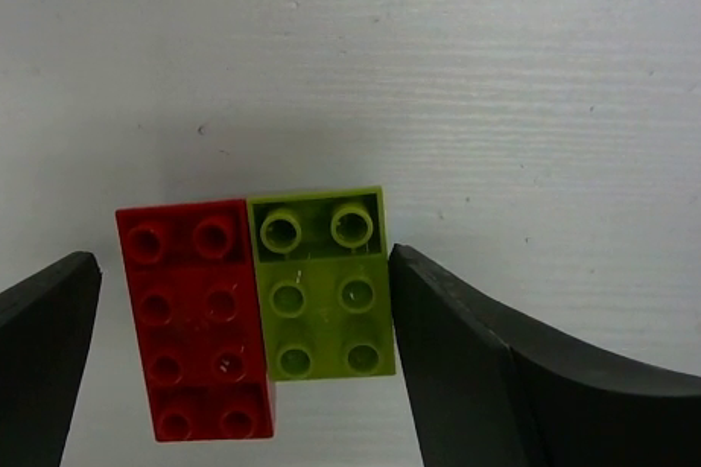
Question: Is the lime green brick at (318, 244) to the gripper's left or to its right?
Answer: right

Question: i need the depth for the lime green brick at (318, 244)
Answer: about 0.140 meters

